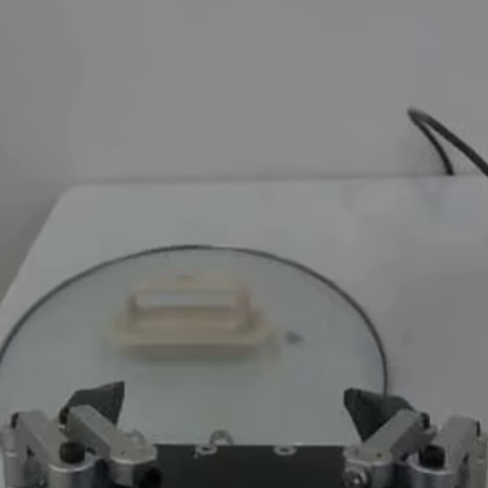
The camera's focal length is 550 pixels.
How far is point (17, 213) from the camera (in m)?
0.653
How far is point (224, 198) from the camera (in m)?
0.590
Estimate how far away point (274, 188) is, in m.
0.605
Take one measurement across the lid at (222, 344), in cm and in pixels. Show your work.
Actual size ≈ 27.7 cm
Edge pixels: (8, 341), (381, 347)
Size in the image = √((381 - 8)² + (347 - 341)²) = 373 px
